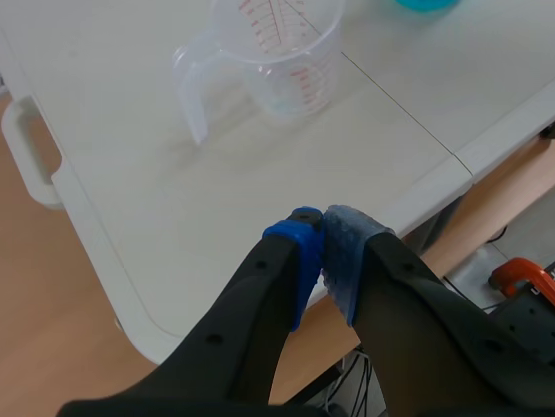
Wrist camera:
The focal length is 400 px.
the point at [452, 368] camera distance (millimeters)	67
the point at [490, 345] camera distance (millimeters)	67
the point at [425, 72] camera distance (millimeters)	321
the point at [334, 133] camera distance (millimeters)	314
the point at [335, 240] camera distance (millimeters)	118
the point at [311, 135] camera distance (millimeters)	318
